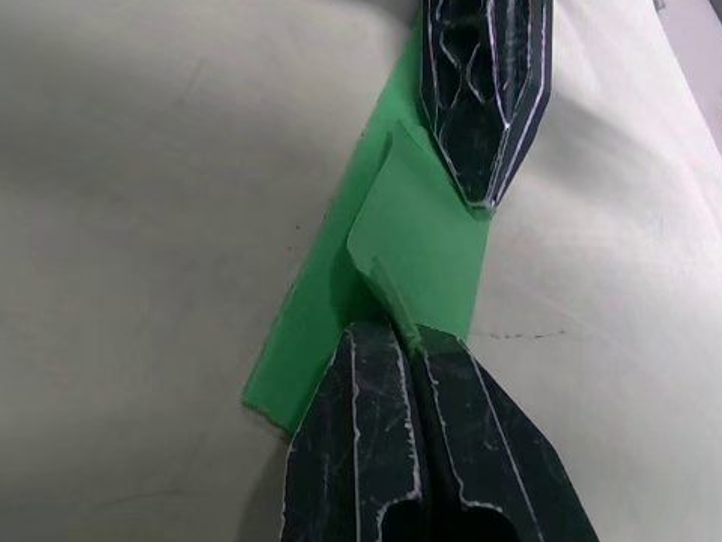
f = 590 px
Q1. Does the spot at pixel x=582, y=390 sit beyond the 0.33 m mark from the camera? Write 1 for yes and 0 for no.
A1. 0

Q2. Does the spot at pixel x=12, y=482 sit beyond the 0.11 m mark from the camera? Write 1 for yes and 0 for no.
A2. 0

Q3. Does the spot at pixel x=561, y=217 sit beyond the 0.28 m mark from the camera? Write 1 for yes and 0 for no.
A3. 0

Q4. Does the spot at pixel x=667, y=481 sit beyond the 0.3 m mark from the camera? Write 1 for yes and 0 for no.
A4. 0

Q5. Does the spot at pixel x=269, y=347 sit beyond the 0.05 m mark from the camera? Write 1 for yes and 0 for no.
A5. 1

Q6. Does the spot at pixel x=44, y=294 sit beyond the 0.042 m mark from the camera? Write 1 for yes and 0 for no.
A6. 1

